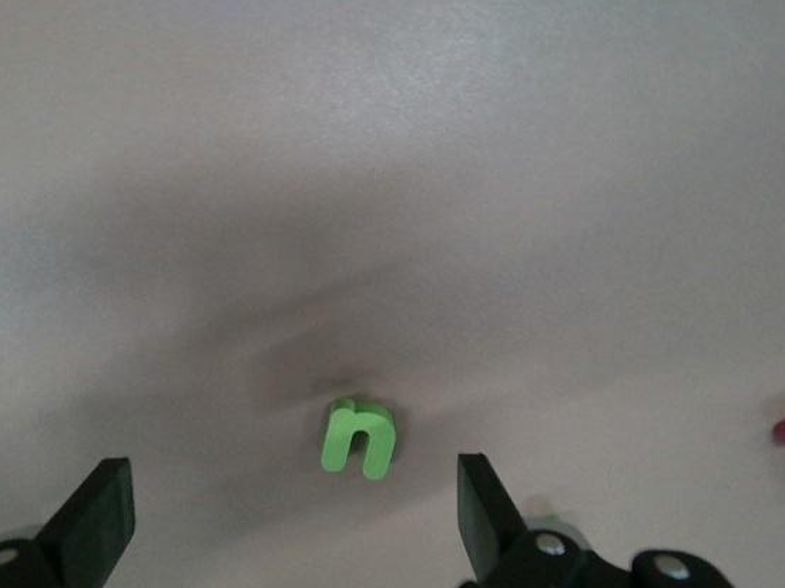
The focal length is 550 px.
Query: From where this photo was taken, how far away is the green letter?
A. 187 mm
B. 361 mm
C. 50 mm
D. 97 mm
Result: A. 187 mm
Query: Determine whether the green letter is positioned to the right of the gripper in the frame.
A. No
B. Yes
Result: B. Yes
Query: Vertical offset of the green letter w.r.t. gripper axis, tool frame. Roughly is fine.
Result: 4 mm up
